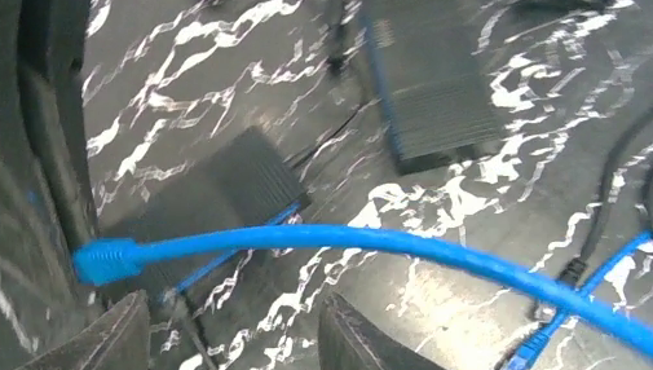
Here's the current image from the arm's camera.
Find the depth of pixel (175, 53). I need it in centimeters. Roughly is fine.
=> 47 cm.
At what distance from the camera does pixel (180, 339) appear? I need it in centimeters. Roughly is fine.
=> 38 cm.
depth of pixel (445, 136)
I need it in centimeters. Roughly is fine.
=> 39 cm.
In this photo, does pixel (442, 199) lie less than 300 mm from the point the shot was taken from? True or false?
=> False.
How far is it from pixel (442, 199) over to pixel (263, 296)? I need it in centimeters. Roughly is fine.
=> 14 cm.
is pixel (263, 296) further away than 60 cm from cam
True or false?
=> False.
